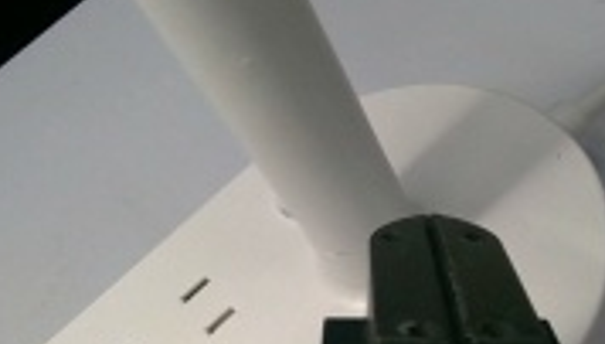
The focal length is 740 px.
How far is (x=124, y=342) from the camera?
180mm

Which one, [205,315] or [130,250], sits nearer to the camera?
[205,315]

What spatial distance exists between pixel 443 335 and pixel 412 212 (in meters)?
0.08

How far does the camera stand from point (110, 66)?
309 millimetres

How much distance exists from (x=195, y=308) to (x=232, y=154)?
82 mm

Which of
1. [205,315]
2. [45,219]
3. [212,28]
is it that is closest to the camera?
[212,28]

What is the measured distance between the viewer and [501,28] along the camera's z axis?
23.7 cm

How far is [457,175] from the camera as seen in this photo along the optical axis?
169 millimetres

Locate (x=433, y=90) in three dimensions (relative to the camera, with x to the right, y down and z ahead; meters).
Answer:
(0.034, -0.021, 0.190)

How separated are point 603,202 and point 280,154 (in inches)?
2.76

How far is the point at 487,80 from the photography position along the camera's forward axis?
0.23m

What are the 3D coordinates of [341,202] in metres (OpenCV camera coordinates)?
(0.007, 0.006, 0.137)

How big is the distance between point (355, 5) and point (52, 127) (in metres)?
0.13

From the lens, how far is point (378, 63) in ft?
0.82

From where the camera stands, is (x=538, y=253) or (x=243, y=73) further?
(x=538, y=253)

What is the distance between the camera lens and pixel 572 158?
159 mm

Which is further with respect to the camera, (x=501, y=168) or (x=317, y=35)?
(x=501, y=168)

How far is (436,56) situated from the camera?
0.791 feet

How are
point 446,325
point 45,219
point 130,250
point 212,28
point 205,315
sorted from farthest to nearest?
point 45,219, point 130,250, point 205,315, point 212,28, point 446,325

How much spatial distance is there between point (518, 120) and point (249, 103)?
0.08m

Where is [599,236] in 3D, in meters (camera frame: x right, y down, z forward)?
(0.060, 0.013, 0.144)

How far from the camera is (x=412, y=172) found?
0.576ft

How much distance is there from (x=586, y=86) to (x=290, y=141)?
4.77 inches
